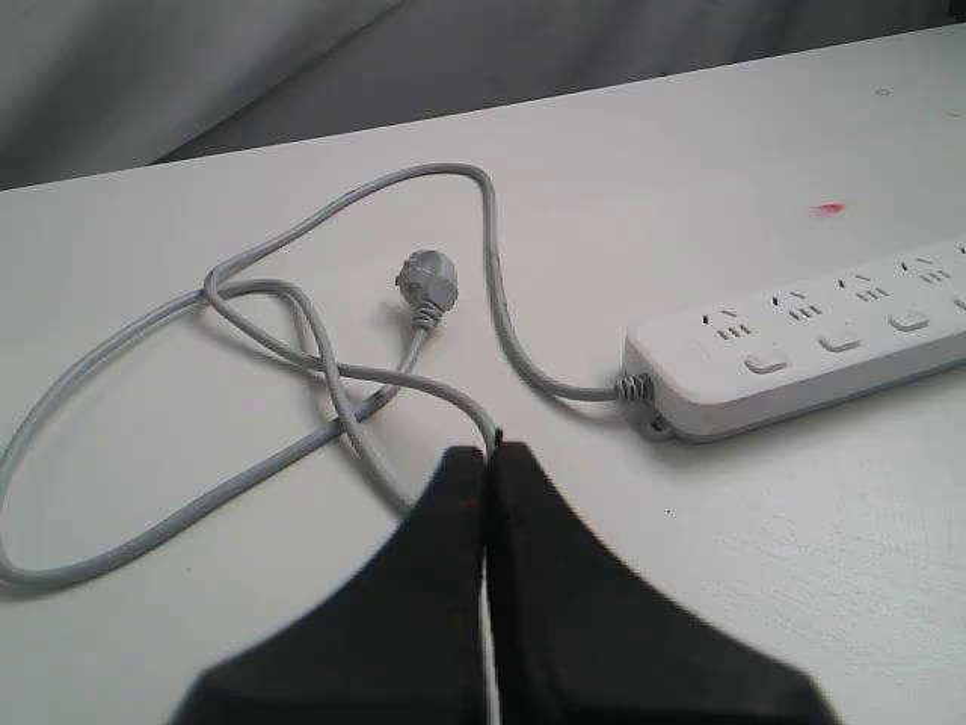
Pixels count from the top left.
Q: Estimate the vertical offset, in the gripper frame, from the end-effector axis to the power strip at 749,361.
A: 2.5 inches down
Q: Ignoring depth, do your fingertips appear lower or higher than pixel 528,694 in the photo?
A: higher
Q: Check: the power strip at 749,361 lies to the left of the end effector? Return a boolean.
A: false
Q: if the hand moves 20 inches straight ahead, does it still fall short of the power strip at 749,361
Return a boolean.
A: false
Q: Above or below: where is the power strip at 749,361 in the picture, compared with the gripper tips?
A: above
